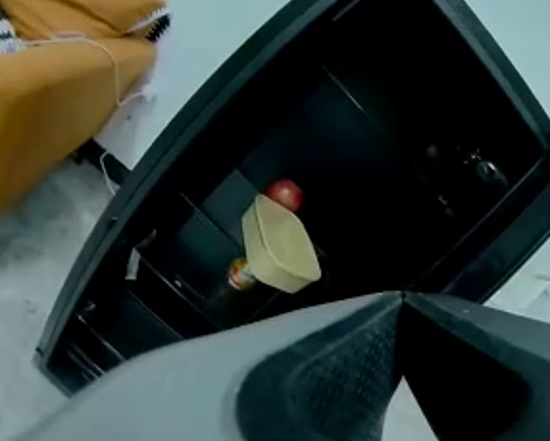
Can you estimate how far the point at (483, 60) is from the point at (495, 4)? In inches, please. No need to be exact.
Roughly 42 in
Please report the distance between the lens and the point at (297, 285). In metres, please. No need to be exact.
Roughly 0.45 m
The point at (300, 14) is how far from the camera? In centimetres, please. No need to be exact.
Roughly 26 cm
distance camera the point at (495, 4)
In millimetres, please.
Roughly 733 mm
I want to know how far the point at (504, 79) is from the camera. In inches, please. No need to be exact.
Roughly 9 in
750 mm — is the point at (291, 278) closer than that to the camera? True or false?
True
